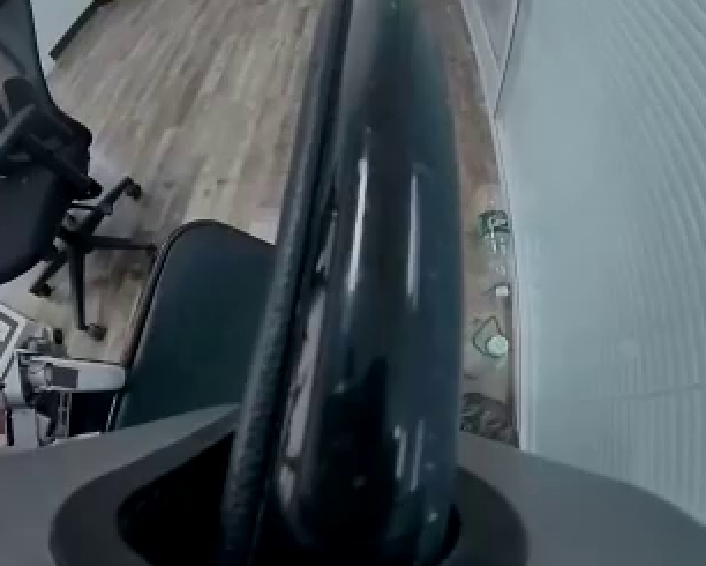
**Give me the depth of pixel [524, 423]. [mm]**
820 millimeters

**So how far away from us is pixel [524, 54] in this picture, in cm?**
75.0 centimeters

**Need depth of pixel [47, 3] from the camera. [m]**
1.559 meters

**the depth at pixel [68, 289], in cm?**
108.3 centimeters

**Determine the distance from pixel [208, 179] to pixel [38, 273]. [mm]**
854 millimeters

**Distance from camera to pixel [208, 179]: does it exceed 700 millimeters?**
yep

